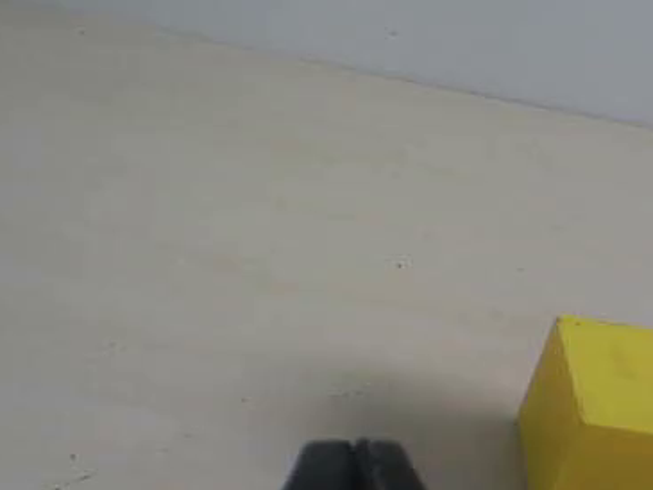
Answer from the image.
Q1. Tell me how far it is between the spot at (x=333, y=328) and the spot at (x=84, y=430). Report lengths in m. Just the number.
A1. 0.125

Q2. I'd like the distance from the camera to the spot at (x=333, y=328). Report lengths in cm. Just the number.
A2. 41.7

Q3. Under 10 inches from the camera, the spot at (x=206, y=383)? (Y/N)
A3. N

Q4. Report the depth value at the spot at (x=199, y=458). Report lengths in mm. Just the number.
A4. 340

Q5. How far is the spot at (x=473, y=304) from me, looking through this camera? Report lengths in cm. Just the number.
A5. 44.6

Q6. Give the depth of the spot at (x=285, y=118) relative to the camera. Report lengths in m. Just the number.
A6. 0.589

